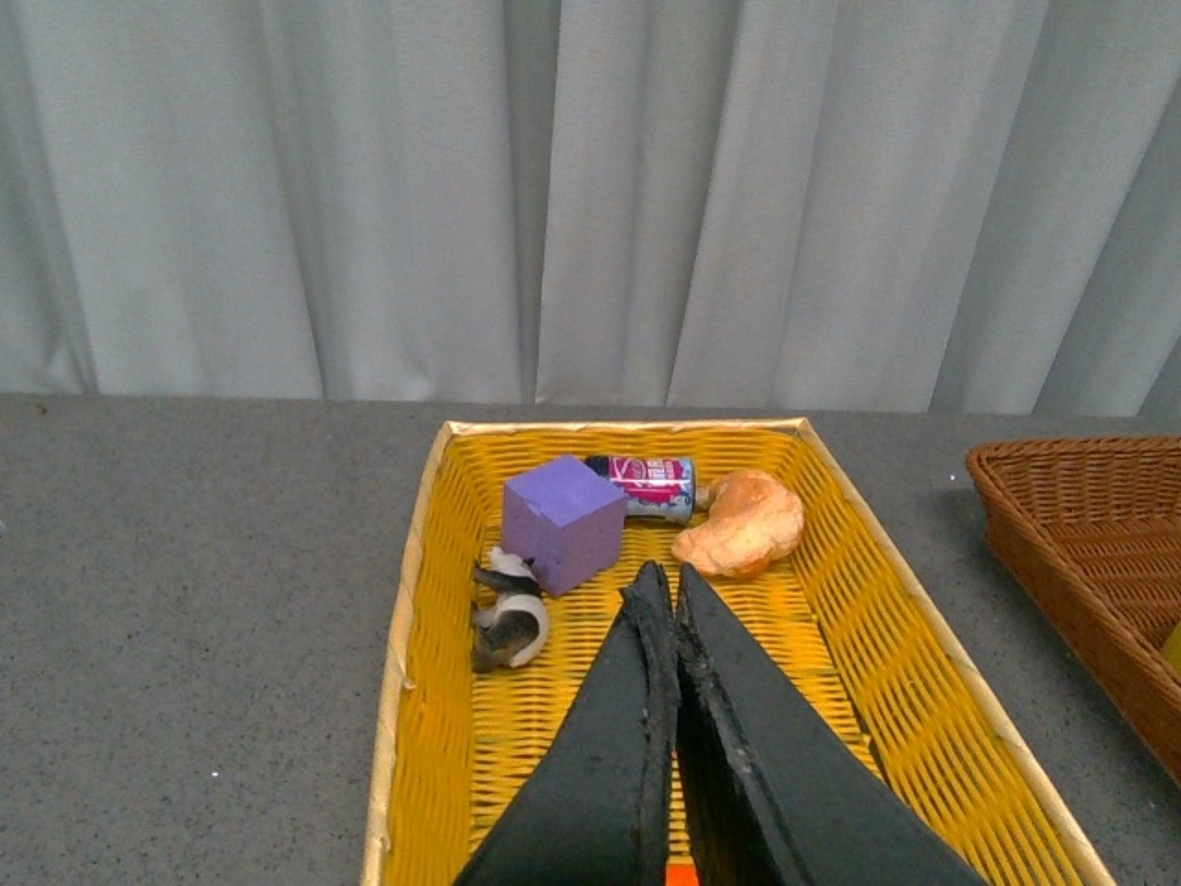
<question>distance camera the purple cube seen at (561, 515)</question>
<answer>around 445 mm</answer>
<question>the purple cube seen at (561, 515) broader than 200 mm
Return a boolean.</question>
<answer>false</answer>
